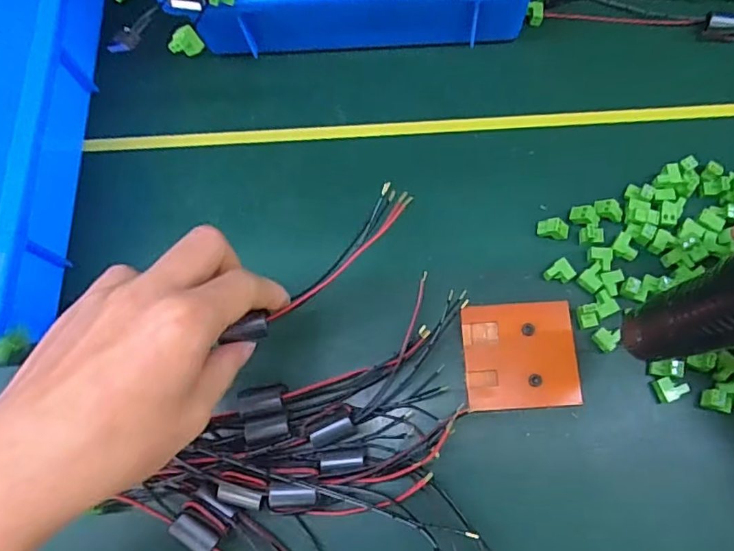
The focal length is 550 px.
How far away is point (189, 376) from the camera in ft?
0.820

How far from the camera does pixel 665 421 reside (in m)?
0.355

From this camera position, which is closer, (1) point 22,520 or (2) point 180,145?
(1) point 22,520

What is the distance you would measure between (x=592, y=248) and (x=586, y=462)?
0.491ft

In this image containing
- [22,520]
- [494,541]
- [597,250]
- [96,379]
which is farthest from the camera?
[597,250]

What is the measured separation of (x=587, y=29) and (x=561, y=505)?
38.9 centimetres

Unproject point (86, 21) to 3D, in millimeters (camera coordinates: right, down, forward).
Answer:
(-217, -198, 447)

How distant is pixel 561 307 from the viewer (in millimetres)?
376

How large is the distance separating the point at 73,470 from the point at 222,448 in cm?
16.0

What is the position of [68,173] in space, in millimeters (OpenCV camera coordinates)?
(-222, -77, 432)

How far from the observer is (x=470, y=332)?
1.251ft

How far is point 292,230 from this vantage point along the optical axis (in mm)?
424

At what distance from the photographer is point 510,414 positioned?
363mm

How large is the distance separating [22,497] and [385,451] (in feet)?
0.696

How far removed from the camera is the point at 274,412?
37.2 cm

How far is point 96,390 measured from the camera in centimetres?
22.9

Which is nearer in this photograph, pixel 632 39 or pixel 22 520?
pixel 22 520

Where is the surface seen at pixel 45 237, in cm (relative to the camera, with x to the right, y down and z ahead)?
(-21.7, -2.6, 39.3)

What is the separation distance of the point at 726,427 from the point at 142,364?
36.0 cm

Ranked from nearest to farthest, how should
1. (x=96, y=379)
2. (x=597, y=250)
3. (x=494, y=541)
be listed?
(x=96, y=379) < (x=494, y=541) < (x=597, y=250)

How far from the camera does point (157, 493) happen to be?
36.1 centimetres

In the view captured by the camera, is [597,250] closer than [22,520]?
No

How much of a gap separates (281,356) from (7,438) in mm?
193
